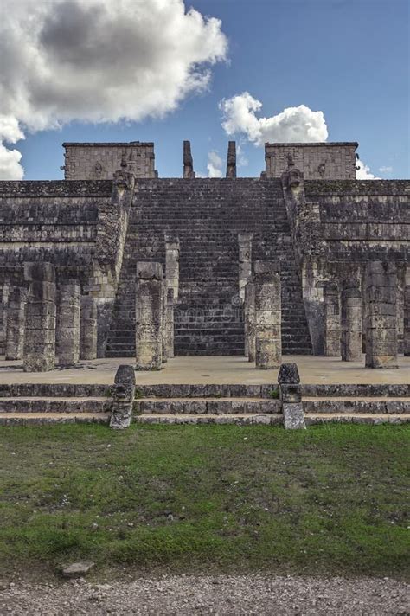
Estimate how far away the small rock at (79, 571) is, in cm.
403.1
